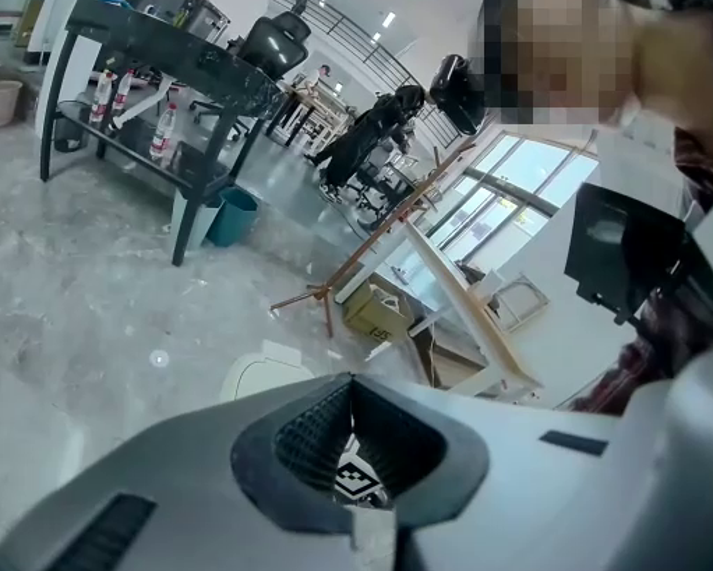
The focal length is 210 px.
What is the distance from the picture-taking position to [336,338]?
1374 millimetres

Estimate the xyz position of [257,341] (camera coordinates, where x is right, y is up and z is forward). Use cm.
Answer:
(-47.5, -27.5, 94.9)

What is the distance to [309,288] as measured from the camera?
4.912ft

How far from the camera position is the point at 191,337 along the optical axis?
716 millimetres

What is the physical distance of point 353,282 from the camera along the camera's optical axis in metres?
1.47

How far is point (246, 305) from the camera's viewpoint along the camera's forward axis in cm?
104.4

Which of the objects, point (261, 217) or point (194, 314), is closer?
point (194, 314)

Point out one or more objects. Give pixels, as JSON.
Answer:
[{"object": "lid", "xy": [260, 363]}]

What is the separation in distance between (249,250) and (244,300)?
1.265 ft

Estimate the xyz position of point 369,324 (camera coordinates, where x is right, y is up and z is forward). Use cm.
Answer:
(9.1, -28.4, 151.4)

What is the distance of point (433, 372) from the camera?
1.77 meters

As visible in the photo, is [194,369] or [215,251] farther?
[215,251]

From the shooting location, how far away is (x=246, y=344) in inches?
35.09

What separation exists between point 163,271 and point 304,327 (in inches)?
32.13

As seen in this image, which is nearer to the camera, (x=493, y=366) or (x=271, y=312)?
(x=493, y=366)

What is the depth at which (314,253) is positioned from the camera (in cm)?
137.8

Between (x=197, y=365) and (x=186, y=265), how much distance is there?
0.55 m

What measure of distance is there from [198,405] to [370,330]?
117.4cm
